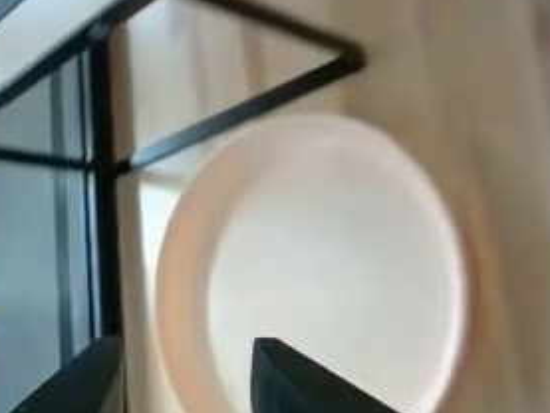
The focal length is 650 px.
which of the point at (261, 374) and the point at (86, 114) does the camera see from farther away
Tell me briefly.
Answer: Farther: the point at (86, 114)
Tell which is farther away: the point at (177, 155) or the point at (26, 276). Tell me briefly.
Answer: Looks like the point at (26, 276).
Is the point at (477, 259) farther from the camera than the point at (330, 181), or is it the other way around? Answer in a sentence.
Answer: I'd go with the point at (330, 181).
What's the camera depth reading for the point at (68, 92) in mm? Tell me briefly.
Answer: 481 millimeters or so.
